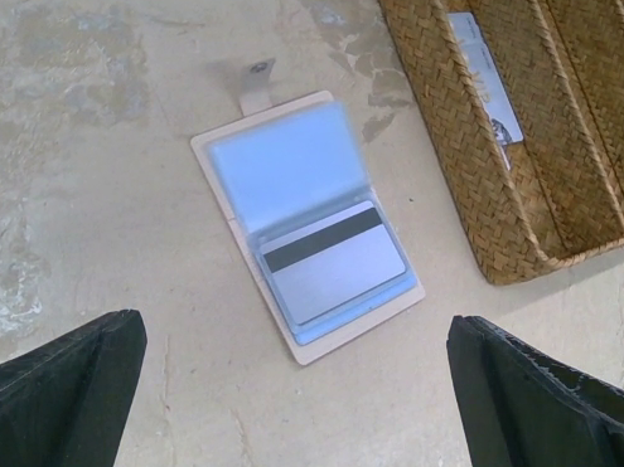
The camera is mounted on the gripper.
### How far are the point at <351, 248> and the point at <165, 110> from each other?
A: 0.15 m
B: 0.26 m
A: 0.15 m

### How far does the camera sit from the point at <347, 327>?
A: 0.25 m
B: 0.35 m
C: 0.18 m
B: 0.35 m

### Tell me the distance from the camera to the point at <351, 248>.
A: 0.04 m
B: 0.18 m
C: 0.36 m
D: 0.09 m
C: 0.36 m

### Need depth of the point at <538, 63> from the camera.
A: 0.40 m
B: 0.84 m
A: 0.40 m

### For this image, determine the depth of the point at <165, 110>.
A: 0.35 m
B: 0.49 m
A: 0.35 m

